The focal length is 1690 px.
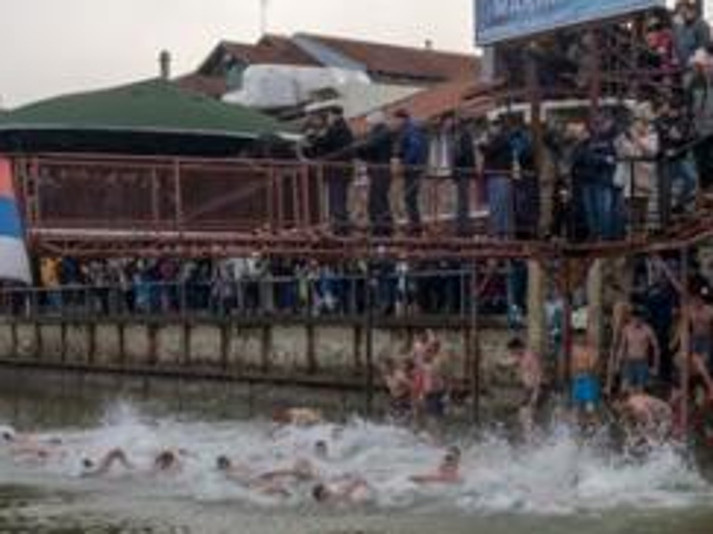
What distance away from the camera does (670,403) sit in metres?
23.1

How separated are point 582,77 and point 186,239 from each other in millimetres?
7241

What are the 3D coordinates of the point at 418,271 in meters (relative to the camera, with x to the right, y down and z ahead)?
(1.13, 0.09, 30.89)

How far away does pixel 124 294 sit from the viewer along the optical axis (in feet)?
152

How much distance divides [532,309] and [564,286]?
223 cm

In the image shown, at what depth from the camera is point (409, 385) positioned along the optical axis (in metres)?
28.9

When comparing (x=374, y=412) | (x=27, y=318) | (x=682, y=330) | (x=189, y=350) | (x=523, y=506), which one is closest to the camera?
(x=523, y=506)

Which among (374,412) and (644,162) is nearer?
(644,162)

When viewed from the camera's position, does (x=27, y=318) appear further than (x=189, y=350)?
Yes

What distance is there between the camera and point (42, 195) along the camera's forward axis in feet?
76.8

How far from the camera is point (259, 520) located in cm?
1855

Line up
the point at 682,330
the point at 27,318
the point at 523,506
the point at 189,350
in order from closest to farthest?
the point at 523,506 → the point at 682,330 → the point at 189,350 → the point at 27,318

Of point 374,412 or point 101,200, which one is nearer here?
point 101,200

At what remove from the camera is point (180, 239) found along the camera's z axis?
2181 centimetres

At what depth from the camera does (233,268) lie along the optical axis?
3987cm

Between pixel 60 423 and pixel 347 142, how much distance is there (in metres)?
13.7

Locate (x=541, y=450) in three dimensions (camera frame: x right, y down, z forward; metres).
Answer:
(2.54, 2.51, 23.02)

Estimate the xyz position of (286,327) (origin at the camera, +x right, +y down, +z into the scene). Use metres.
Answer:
(-1.54, 1.32, 36.90)

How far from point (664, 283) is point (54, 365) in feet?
93.3

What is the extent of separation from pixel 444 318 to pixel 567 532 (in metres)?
13.6

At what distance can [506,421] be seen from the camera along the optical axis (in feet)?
90.8

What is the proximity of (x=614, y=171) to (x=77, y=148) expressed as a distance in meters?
16.2

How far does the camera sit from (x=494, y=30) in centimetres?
3492
